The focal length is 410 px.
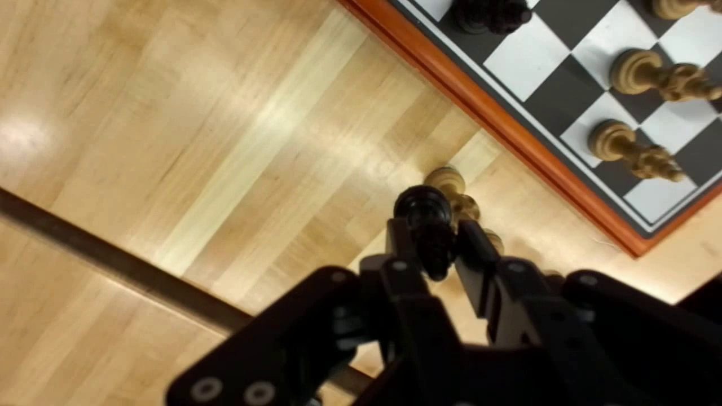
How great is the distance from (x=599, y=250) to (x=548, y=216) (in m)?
0.064

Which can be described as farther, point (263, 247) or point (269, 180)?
point (263, 247)

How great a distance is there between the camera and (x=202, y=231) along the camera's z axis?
0.320 meters

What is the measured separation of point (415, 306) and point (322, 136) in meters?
0.210

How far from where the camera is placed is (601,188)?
0.999 feet

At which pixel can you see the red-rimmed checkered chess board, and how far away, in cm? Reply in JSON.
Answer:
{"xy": [507, 129], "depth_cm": 28.1}

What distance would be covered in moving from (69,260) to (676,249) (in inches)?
19.68

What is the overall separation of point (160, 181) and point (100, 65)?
8.3 cm

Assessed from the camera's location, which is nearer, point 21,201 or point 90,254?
point 21,201

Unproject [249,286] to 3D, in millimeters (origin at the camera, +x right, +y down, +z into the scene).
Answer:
(-95, 70, 348)

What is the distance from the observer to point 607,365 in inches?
3.08

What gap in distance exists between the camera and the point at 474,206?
0.879ft

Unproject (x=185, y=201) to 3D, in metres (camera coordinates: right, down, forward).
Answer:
(-0.130, -0.002, 0.307)

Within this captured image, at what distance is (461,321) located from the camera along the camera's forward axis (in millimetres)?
387

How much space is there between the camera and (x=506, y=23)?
0.639 feet

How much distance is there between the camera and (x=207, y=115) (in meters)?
0.279

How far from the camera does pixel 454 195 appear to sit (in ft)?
0.905

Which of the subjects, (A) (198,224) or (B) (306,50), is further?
(A) (198,224)
